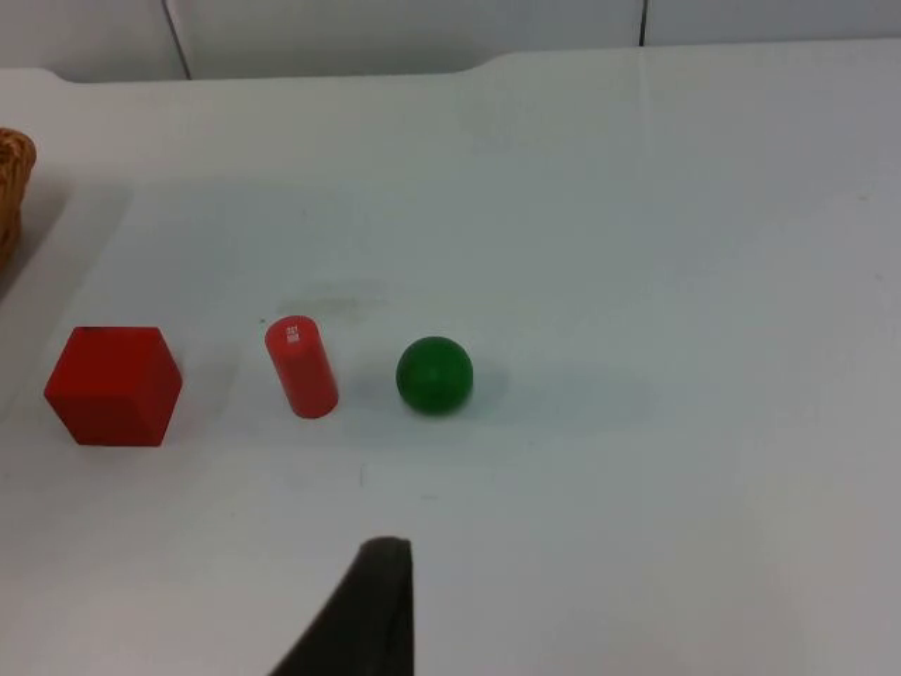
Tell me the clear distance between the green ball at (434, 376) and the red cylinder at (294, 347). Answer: 0.04 m.
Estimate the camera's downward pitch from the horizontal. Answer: 48°.
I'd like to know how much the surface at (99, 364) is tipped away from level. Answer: 1°.
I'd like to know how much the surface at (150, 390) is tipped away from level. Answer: 89°.
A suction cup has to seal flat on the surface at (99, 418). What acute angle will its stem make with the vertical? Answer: 90°.
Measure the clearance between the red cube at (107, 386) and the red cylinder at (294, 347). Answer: 0.07 m.
